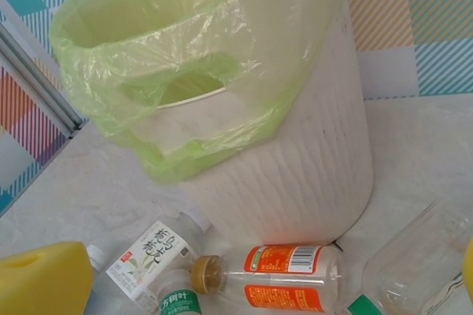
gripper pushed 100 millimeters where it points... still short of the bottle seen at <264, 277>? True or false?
true
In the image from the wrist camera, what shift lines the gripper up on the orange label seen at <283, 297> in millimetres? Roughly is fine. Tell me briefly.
Move the gripper 11 millimeters right and 226 millimeters down.
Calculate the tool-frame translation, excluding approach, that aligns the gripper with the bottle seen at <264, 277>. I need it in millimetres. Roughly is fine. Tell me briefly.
Move 7 millimeters left and 218 millimeters down.
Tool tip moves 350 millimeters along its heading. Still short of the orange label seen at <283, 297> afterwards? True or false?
false
